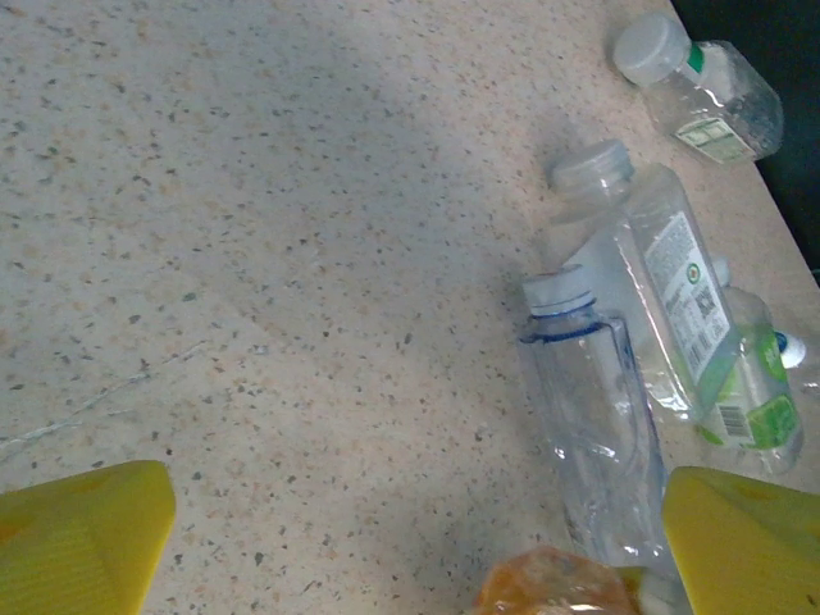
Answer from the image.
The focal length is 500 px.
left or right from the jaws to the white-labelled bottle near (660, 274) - Right.
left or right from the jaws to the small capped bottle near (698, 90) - Right.
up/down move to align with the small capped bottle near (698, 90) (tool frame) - 5 cm up.
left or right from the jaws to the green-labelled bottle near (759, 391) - Right.
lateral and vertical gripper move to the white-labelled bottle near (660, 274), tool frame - 13 cm to the right, 3 cm down.
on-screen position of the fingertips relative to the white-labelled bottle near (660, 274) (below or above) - Below.
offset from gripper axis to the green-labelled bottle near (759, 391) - 23 cm to the right, 13 cm down.
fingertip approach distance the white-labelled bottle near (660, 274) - 18 cm.
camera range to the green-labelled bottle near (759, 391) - 33 cm.
